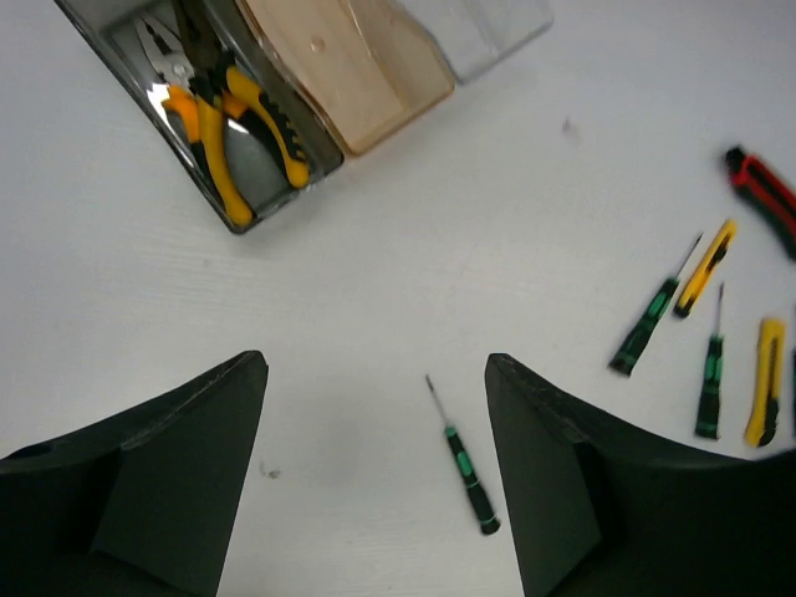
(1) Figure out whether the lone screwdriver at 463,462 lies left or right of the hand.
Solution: right
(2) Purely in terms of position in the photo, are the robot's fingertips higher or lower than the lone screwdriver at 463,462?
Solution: higher
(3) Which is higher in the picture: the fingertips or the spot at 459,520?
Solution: the fingertips
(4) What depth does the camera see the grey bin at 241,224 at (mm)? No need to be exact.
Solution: 284 mm
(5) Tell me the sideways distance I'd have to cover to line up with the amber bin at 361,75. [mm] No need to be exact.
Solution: left 18 mm
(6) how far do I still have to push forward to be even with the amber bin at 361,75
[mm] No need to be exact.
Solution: 253 mm
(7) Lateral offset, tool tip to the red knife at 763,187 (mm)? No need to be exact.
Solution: right 327 mm
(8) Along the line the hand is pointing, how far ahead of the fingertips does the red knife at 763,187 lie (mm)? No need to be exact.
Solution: 267 mm
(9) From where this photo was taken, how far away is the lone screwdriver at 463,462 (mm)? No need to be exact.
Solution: 389 mm
